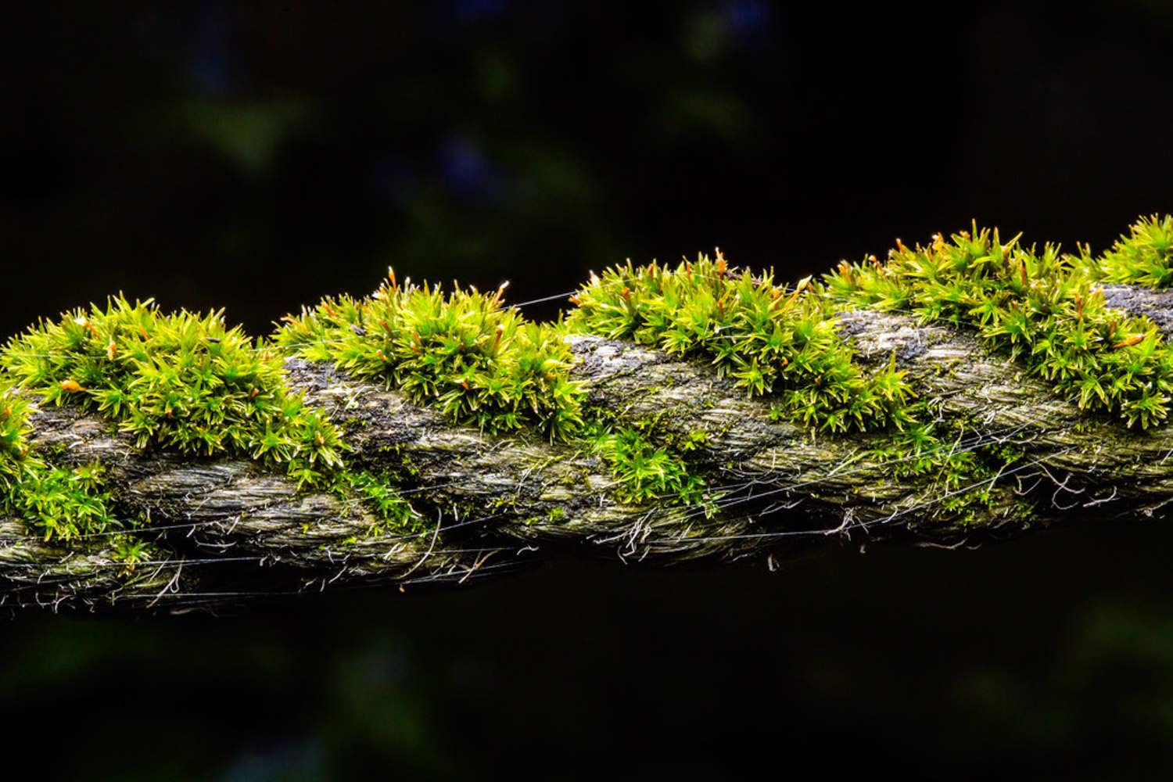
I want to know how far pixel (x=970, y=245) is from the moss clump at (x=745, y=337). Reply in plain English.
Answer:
Straight-line distance, pixel (x=970, y=245) to the moss clump at (x=745, y=337): 3.3 centimeters.
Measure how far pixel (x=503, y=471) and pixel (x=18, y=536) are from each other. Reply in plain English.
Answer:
distance from pixel (x=503, y=471) to pixel (x=18, y=536) is roughly 6.0 centimeters
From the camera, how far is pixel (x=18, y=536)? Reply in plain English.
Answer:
The distance from the camera to pixel (x=18, y=536) is 19.8 centimeters.
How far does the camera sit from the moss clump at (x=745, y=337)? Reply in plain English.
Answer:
From the lens, the moss clump at (x=745, y=337) is about 20.1 centimeters away.
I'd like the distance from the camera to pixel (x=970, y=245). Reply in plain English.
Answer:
The z-distance from the camera to pixel (x=970, y=245) is 20.8 centimeters.
